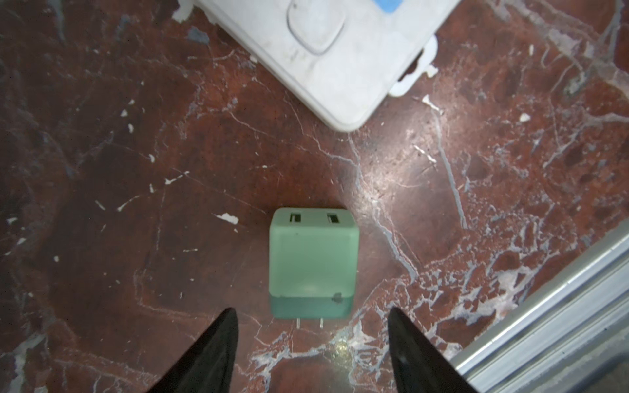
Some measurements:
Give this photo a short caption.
Gripper above a green plug on marble
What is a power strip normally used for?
Powering several devices from one outlet
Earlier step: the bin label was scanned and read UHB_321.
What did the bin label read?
UHB_321
How far is it from the marble worktop at (x=136, y=171) over to the white power strip at (x=339, y=51), in cm? Roughly is fine. Reply in plain English.
Somewhere around 11cm.
How far does the marble worktop at (x=136, y=171) lie from the point of view of this shot, in cm? Roughly is fine. Reply in plain English.
About 11cm from the camera.
depth from camera for the point at (x=161, y=14)
In cm, please. Roughly is fine. Reply in plain English.
Around 9cm.
Find which of the green plug at (x=313, y=262) and the white power strip at (x=339, y=51) lies farther from the camera. Reply in plain English.
the green plug
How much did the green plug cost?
Can't tell from the photo
